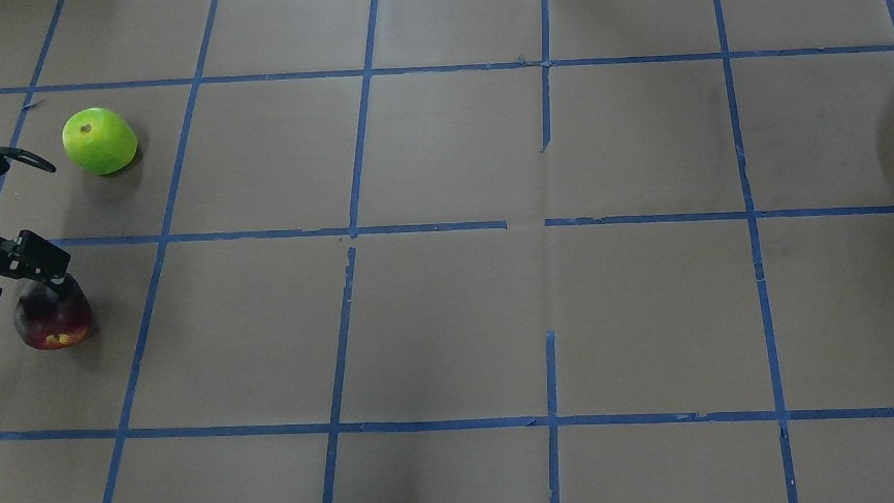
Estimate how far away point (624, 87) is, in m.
0.956
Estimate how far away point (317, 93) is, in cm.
98.7
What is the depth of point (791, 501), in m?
0.740
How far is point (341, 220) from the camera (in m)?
0.901
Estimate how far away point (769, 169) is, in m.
0.900
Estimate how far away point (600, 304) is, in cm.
83.7
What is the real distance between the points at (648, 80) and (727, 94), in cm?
10.4
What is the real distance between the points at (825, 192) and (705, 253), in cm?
16.8
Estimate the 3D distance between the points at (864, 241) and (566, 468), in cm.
43.8
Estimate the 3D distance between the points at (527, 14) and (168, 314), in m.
0.611
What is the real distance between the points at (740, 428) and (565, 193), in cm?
34.1
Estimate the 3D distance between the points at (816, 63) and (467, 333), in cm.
57.7
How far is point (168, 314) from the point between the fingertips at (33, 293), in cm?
14.2
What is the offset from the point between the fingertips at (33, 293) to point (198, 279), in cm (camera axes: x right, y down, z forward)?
16.3, -1.3, 5.5
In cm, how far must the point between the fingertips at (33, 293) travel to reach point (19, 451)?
17.6
